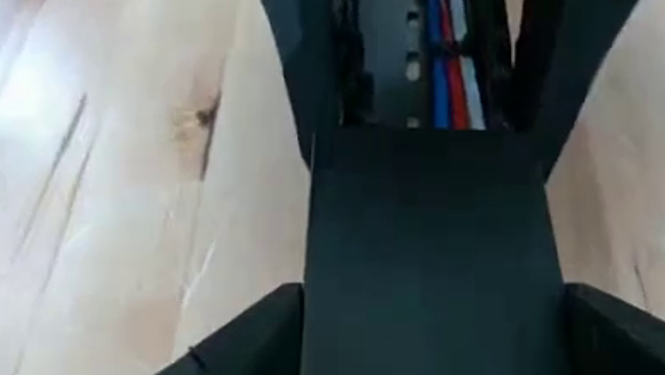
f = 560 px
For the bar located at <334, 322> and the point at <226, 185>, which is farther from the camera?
the point at <226, 185>

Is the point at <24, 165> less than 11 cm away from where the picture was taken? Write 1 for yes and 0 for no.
0

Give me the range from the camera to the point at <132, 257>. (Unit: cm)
~17.9 cm

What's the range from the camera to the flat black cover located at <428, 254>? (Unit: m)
~0.104 m

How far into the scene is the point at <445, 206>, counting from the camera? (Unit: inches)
~4.3 in

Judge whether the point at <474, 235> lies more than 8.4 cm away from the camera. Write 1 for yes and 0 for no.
1

